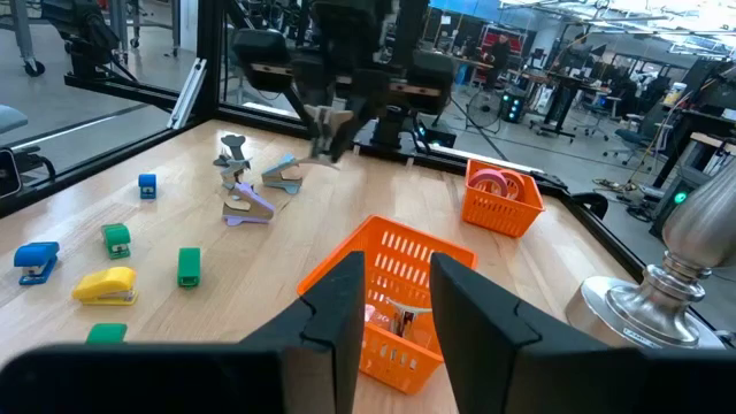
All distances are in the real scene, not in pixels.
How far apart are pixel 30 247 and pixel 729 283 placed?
3816 mm

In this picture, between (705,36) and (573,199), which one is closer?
(573,199)

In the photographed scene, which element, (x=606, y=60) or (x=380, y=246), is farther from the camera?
(x=606, y=60)

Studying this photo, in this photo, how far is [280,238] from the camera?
16.05 inches

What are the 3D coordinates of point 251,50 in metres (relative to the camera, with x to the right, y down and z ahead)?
(-0.096, -0.131, 0.310)

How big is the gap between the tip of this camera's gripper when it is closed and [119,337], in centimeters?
21.9

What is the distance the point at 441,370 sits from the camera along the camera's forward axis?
0.956 ft

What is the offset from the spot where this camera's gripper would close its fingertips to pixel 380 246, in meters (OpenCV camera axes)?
(0.004, 0.023, 0.273)

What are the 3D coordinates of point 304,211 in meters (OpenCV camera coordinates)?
(-0.079, 0.006, 0.476)

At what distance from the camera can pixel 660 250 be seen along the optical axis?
2.855 meters

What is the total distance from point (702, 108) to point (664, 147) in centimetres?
50.7

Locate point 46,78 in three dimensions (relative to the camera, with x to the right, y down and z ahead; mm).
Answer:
(-2485, -994, 2863)

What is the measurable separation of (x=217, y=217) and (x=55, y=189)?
0.173 m

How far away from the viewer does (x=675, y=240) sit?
0.326 m

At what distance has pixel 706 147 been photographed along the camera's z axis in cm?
341.1

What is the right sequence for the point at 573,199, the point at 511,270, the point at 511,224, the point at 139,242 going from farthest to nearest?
1. the point at 573,199
2. the point at 511,224
3. the point at 511,270
4. the point at 139,242

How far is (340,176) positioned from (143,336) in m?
0.389

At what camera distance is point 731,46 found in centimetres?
325.2

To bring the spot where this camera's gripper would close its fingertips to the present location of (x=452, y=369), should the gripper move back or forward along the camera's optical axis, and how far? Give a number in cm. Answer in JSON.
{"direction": "back", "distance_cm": 2.4}

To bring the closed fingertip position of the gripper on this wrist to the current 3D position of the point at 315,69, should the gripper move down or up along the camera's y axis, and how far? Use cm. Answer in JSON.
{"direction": "up", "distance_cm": 13.0}

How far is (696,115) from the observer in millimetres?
3126

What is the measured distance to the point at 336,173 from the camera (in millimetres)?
614

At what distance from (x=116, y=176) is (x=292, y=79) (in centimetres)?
27.5

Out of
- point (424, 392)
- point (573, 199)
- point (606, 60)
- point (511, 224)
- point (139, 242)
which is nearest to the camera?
point (424, 392)

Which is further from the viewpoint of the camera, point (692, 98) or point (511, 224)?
point (692, 98)

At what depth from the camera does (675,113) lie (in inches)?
130.53

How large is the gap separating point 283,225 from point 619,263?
47.9 centimetres
